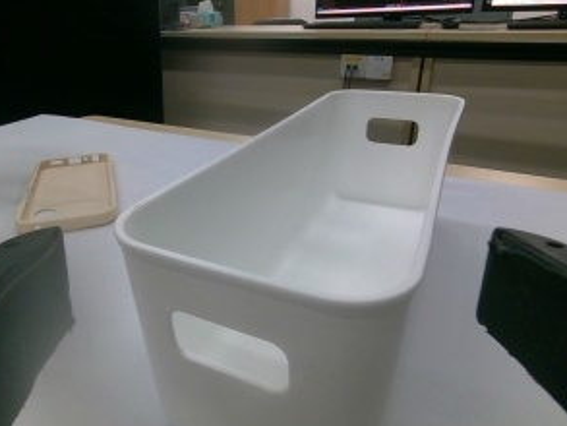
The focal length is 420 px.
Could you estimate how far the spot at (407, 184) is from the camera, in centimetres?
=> Roughly 36.9 centimetres.
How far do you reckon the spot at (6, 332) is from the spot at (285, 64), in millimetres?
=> Approximately 1617 millimetres.
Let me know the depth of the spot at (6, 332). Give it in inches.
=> About 2.4 inches.
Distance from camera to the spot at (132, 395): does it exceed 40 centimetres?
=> no
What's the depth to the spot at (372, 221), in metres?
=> Its depth is about 0.353 metres.
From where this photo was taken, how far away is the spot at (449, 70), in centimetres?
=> It's about 141.2 centimetres away.
